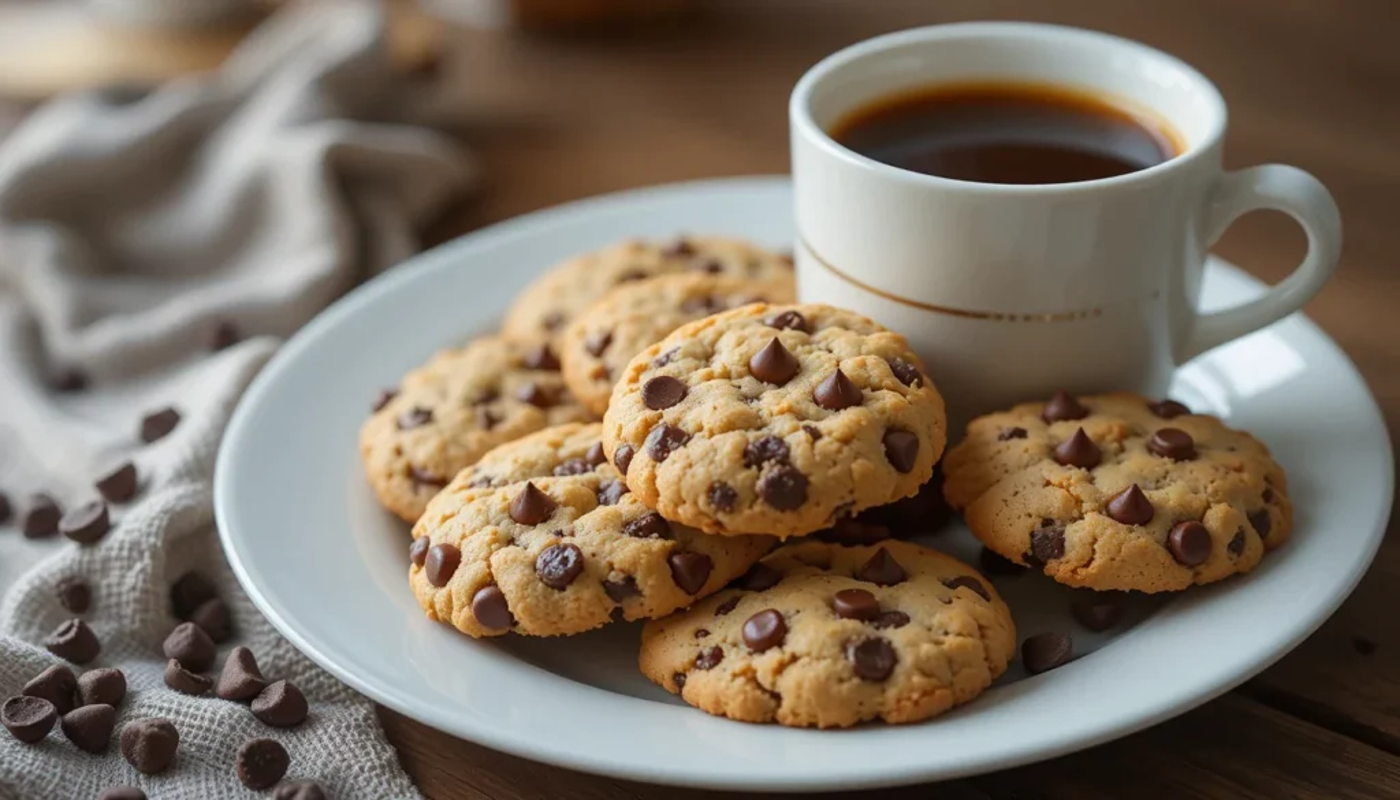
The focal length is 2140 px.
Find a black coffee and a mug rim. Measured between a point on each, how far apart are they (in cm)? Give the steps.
Black coffee: pixel (1006, 134), depth: about 43.8 cm
Mug rim: pixel (1006, 32), depth: about 44.9 cm
Offset in the image plane: about 2.3 cm
Depth offset = 44.9 - 43.8 = 1.1 cm
Distance = sqrt(offset in the image plane^2 + depth offset^2) = sqrt(2.3^2 + 1.1^2) = 2.5 cm
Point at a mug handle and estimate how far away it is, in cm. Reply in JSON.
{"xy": [1302, 278], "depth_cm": 41.8}
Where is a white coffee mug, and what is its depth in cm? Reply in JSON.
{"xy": [1037, 241], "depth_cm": 39.6}
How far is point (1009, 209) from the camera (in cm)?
39.3
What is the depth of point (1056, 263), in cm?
39.9
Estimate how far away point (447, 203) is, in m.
0.576
